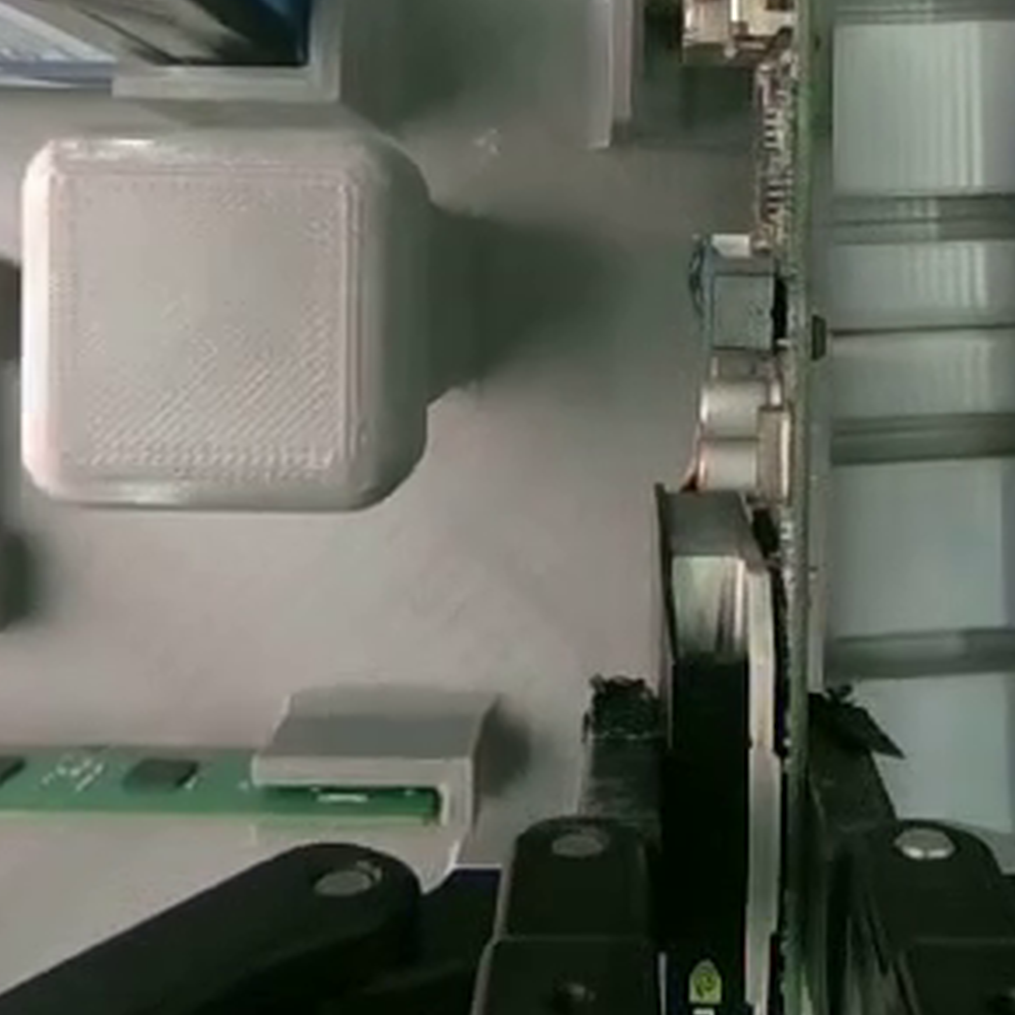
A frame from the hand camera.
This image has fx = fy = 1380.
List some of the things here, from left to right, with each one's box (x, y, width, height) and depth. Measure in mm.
- gray component tray: [21, 116, 434, 395]; 102 mm
- gray component tray: [252, 686, 245, 144]; 231 mm

